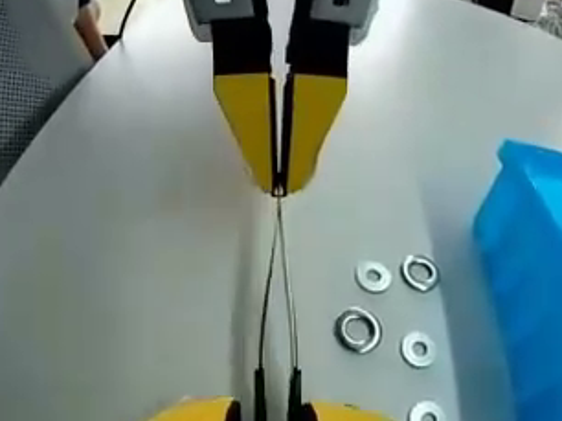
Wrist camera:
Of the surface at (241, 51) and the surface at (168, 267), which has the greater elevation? The surface at (241, 51)
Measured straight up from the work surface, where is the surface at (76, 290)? 0.0cm
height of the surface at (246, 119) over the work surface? 5.8cm
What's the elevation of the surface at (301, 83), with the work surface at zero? 7.1cm
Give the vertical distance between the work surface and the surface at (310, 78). 7.2cm
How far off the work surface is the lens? 13.6cm
